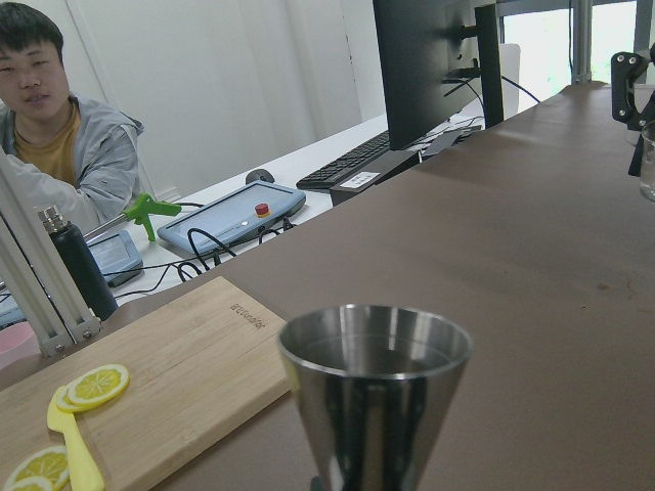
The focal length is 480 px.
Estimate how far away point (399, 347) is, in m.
0.137
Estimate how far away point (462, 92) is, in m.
1.054
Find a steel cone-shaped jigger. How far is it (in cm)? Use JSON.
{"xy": [381, 386], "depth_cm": 9.6}
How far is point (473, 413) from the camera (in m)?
0.380
